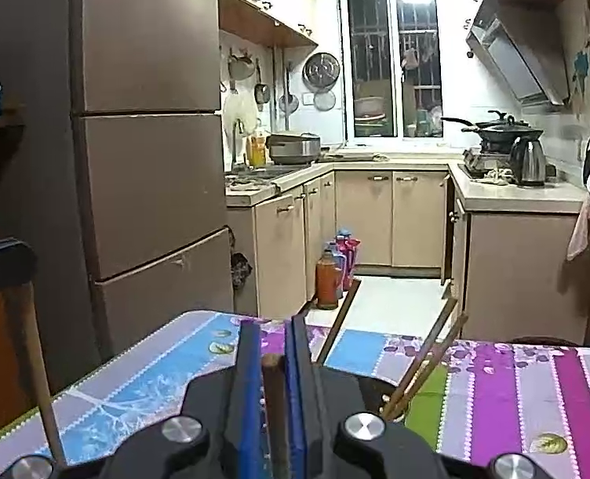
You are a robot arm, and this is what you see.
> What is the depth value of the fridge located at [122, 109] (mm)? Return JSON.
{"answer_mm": 974}
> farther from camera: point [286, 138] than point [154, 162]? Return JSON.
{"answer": true}
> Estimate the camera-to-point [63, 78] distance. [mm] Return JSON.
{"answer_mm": 882}
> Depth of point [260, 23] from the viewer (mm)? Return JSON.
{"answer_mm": 2588}
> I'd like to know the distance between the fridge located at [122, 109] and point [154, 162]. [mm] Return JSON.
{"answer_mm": 168}
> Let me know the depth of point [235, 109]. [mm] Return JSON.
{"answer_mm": 2905}
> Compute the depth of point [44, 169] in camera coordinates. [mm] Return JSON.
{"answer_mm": 952}
